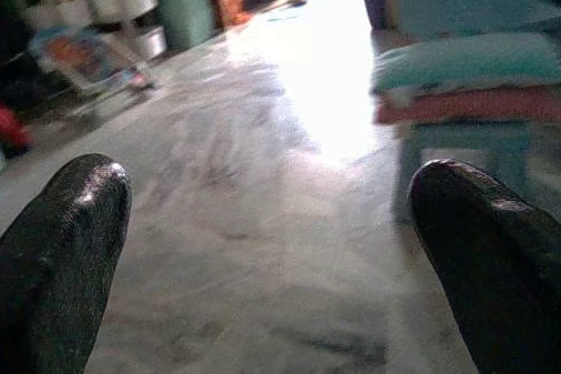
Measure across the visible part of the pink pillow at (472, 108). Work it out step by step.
True size: about 6.8 cm
Endpoints: (472, 91), (472, 119)
Apparent size = 119 - 91 = 28 px
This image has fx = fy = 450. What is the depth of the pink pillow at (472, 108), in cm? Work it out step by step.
Distance = focal length * true size / apparent size = 450 * 6.8 / 28 = 109.3 cm
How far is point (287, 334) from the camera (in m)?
1.05
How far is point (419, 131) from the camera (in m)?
1.16
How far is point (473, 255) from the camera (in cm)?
7.9
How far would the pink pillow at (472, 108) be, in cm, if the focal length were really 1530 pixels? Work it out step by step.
Distance = focal length * true size / apparent size = 1530 * 6.8 / 28 = 371.6 cm
